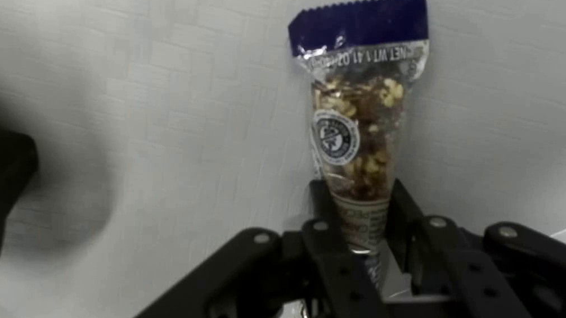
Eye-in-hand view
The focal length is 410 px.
Quick sanity check: the snack bar seen at (x=361, y=117) more than 6 cm out from the camera? Reply YES or NO.
YES
Say the depth of the spot at pixel (x=93, y=42).
15.2 cm
Tell me the distance from the camera to the spot at pixel (x=244, y=164).
17.2 cm
Looking at this photo, what's the depth of the spot at pixel (x=178, y=293)?
9.7 cm
How distant is the snack bar seen at (x=361, y=117) from the spot at pixel (x=419, y=127)?
3.6 cm
Is the distance from the camera to the spot at pixel (x=419, y=127) greater than the distance to the spot at pixel (x=194, y=208)? Reply YES or NO.
NO
Give me the depth of the spot at pixel (x=350, y=8).
12.8 cm
Give the 3D distance separating the spot at pixel (x=244, y=164) and the spot at pixel (x=345, y=158).
4.9 cm
